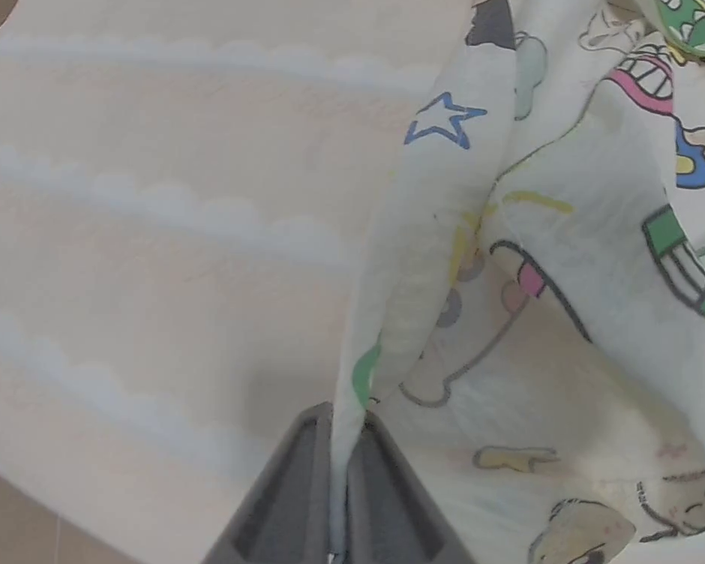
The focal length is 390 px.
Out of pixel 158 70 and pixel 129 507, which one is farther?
pixel 158 70

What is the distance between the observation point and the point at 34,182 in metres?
0.16

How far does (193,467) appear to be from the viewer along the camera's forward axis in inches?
5.32

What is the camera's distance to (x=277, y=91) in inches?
6.34

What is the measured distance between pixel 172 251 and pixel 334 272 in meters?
0.07

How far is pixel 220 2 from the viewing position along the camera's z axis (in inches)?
6.86

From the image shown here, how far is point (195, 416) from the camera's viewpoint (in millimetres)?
138

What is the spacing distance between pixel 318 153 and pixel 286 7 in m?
0.09

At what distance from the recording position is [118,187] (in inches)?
6.25

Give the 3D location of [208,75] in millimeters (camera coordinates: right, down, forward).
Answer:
(-71, -100, 165)

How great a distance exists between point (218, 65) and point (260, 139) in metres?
0.05

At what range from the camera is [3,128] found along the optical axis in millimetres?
173

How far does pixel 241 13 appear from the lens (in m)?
0.17

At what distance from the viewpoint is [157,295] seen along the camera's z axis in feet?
0.48

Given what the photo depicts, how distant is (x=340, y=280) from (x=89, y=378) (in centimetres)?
11.3

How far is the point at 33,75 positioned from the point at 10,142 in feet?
0.16

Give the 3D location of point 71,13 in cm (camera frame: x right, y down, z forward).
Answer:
(-19.4, -17.6, 18.5)

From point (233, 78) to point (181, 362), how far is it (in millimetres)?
131

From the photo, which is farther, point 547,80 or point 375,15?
point 375,15

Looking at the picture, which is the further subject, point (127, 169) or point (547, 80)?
point (127, 169)

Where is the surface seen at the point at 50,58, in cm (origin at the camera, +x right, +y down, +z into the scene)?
(-19.4, -13.5, 17.9)
